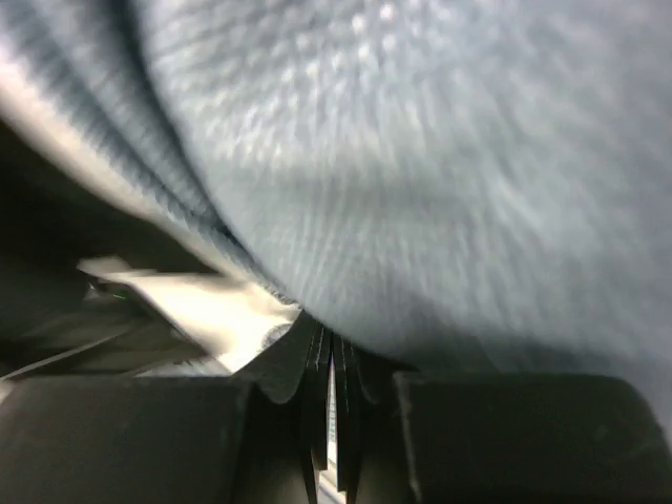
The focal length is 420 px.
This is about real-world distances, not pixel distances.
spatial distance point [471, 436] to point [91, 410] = 1.1 inches
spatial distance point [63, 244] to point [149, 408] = 7.3 inches
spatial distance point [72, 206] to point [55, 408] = 6.3 inches
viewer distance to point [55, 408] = 1.2 inches
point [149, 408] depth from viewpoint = 1.2 inches
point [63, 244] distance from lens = 7.1 inches
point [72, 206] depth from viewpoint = 6.5 inches
